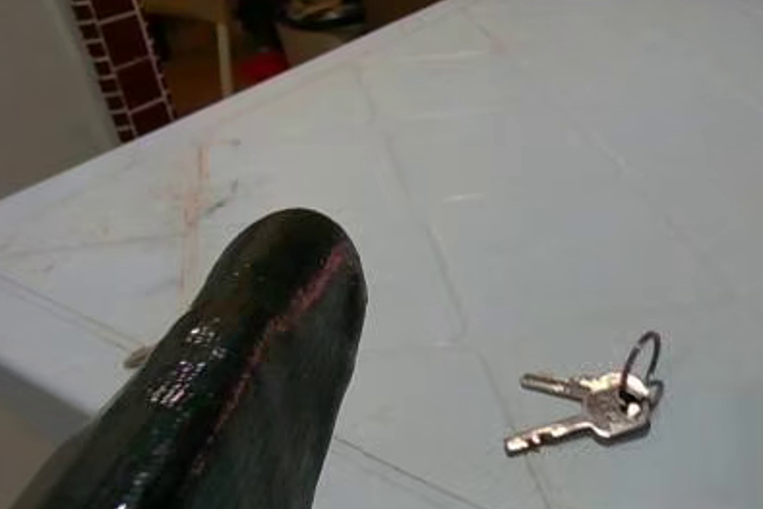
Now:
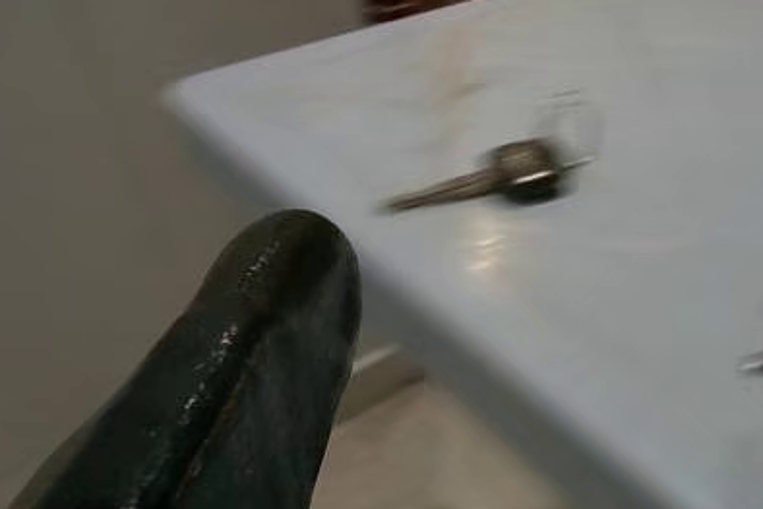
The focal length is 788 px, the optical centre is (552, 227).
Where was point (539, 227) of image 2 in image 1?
hidden
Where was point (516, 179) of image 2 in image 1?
hidden
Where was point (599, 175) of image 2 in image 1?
hidden
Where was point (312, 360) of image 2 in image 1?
on the gripper
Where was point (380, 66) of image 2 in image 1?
[116, 199]
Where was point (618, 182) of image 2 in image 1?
[370, 284]
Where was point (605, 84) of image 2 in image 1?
[351, 178]
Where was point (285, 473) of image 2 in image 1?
on the gripper
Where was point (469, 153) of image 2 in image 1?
hidden
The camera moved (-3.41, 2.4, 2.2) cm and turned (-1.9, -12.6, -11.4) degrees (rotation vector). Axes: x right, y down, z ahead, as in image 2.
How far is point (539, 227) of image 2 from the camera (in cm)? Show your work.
In image 1: hidden, so can't triangulate
Depth by eye ≈ 31.1 cm
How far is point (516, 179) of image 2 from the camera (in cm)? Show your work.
In image 1: hidden, so can't triangulate
Depth by eye ≈ 32.4 cm
